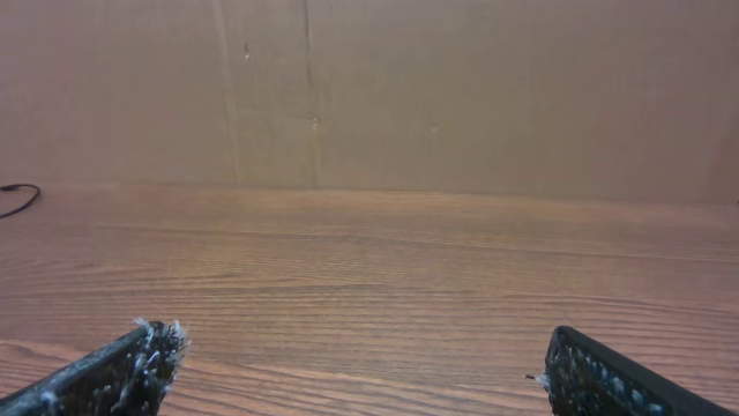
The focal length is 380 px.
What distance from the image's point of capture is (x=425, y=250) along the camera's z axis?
47.2 centimetres

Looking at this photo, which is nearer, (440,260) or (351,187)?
(440,260)

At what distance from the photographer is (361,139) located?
2.004ft

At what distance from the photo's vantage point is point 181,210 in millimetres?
585

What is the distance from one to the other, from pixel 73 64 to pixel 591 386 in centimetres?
80.9

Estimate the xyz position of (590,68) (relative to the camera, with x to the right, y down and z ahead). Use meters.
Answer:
(0.318, -0.195, 0.525)

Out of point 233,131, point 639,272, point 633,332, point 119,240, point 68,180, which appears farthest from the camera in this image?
point 68,180

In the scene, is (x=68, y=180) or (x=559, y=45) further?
(x=68, y=180)

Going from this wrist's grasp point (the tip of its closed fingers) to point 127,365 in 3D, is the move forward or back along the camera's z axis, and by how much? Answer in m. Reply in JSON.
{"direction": "back", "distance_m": 0.018}

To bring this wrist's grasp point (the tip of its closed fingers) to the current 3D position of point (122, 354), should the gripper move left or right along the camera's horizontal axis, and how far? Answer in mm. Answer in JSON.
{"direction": "left", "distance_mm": 49}

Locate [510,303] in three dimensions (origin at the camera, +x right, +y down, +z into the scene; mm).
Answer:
(147, 98, 380)

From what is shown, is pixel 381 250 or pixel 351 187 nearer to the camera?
pixel 381 250

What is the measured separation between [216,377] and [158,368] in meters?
0.25

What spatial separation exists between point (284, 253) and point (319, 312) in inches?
4.77

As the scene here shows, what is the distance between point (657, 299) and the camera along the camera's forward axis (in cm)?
37.9

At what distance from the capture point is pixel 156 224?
54.6 cm

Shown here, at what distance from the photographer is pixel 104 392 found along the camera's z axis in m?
0.07

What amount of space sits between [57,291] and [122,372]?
1.464 feet

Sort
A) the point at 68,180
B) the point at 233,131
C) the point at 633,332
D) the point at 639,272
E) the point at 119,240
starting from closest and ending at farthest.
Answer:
the point at 633,332, the point at 639,272, the point at 119,240, the point at 233,131, the point at 68,180

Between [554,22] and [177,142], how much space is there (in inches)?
24.57

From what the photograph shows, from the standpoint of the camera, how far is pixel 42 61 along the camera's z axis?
0.62 m

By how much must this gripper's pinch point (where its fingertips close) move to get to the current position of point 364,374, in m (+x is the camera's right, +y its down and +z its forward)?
(-0.001, 0.103, 0.210)

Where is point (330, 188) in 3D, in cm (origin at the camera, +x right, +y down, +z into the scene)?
(-6.2, -3.1, 65.5)

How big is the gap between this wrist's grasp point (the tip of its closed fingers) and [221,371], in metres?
0.27

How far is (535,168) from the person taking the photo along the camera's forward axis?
0.59 metres

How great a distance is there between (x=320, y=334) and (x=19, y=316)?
1.012ft

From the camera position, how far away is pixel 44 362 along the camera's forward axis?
32.1 cm
